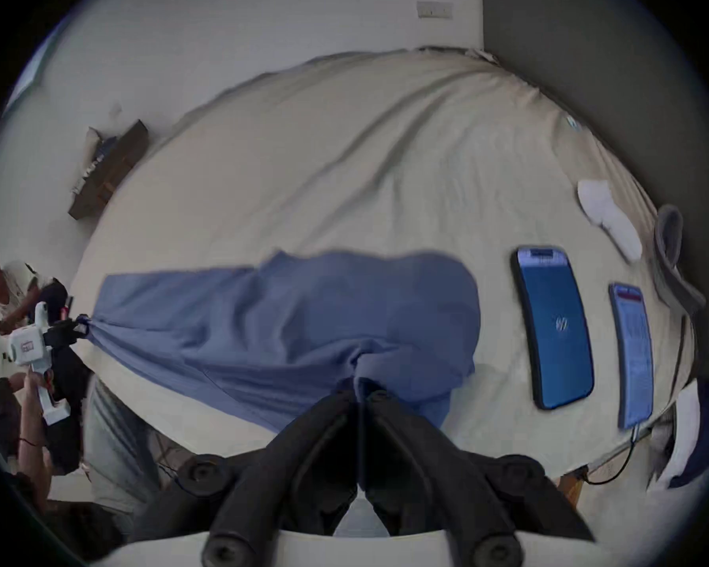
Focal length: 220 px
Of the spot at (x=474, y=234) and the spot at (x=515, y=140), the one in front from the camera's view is the spot at (x=474, y=234).
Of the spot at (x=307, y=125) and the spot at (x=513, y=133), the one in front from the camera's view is the spot at (x=513, y=133).
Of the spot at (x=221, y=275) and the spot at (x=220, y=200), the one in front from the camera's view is the spot at (x=221, y=275).
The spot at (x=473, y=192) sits 225 millimetres from the camera.
